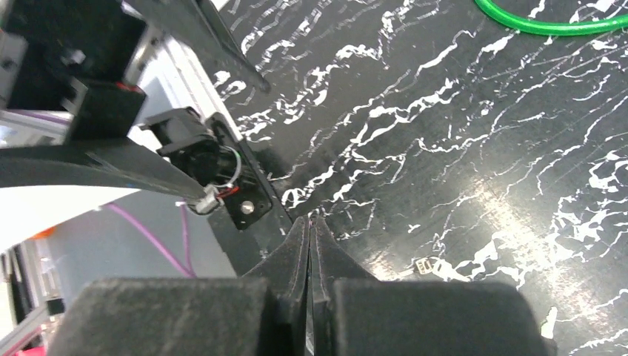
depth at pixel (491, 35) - 39.3 cm
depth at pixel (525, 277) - 34.5 cm
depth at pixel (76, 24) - 16.3 cm
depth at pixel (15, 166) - 16.7 cm
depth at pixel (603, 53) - 34.6 cm
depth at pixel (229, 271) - 49.0 cm
